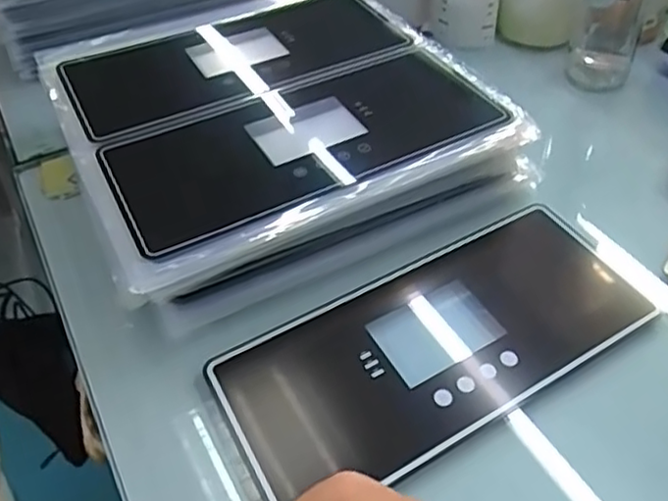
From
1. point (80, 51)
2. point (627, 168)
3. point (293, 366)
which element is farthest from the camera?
point (627, 168)

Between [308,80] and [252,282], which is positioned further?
[308,80]

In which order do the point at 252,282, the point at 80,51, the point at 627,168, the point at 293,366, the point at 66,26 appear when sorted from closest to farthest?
1. the point at 252,282
2. the point at 293,366
3. the point at 80,51
4. the point at 66,26
5. the point at 627,168

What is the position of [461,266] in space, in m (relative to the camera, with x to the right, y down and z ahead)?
(0.248, 0.029, 1.249)

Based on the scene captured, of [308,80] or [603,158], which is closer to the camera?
[308,80]

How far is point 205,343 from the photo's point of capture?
0.440 meters

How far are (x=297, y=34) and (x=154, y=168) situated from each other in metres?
0.189

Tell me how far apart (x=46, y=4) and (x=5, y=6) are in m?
0.036

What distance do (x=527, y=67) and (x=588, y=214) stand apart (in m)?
0.194

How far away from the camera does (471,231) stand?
495mm

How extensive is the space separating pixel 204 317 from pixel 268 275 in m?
0.051

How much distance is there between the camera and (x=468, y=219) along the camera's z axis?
0.502m

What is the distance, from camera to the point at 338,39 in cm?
56.0

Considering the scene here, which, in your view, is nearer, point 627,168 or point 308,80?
point 308,80

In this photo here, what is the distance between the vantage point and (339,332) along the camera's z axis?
1.687 feet

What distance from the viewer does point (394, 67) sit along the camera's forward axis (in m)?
0.547

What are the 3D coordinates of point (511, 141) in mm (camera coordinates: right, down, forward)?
(132, -81, 471)

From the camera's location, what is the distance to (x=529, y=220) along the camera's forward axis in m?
1.215

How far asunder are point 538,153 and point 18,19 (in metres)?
0.564

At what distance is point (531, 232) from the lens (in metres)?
1.210

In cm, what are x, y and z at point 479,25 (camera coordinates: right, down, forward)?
(15.5, -24.1, 66.7)

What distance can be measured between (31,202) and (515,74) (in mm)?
496

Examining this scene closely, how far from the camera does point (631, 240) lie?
75.5cm
